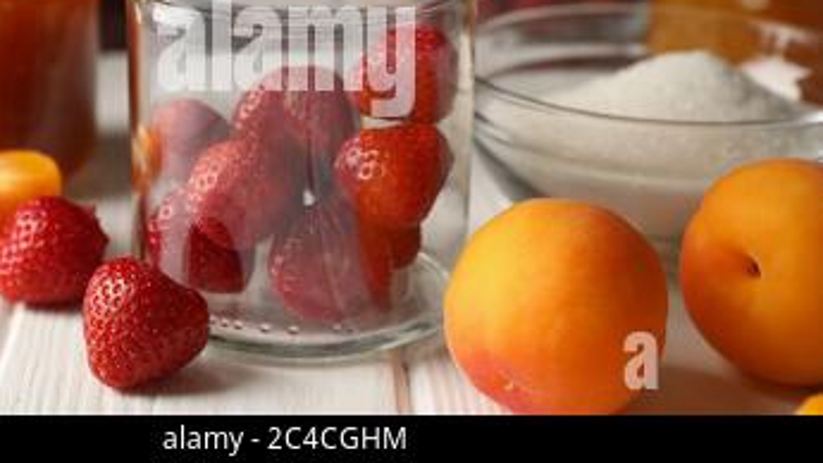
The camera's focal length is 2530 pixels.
How wide do my fingers need to spread to hold the apricot at x=557, y=309? No need to be exact.
47 mm
Looking at the strawberry at x=141, y=323, how wide is it? No need to be exact.
27 mm
